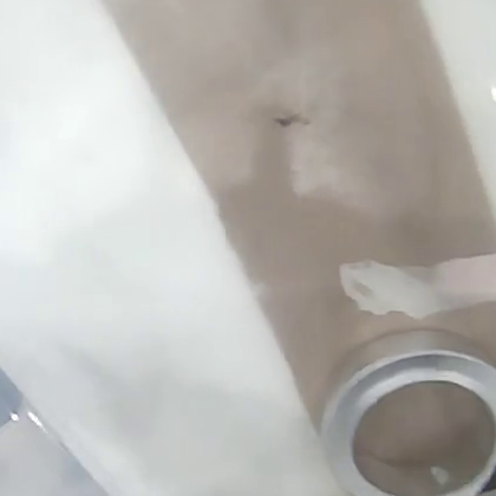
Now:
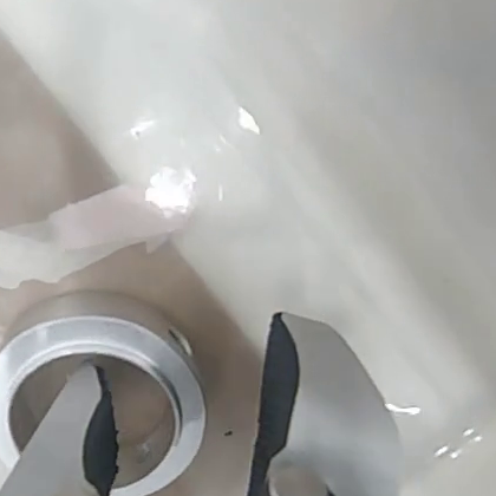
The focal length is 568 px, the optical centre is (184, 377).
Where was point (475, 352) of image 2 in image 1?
out of view
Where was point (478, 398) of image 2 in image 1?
out of view
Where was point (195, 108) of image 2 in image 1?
out of view
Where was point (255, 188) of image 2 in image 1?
out of view
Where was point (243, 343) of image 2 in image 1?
out of view
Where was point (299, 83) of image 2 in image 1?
out of view
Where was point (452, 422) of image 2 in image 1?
out of view
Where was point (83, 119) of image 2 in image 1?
out of view
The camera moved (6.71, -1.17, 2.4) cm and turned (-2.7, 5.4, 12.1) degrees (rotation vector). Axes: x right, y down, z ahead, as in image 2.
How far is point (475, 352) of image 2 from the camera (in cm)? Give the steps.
In image 1: out of view, so can't triangulate
Estimated depth ≈ 13.5 cm
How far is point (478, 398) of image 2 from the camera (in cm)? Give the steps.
In image 1: out of view, so can't triangulate
Estimated depth ≈ 14.2 cm
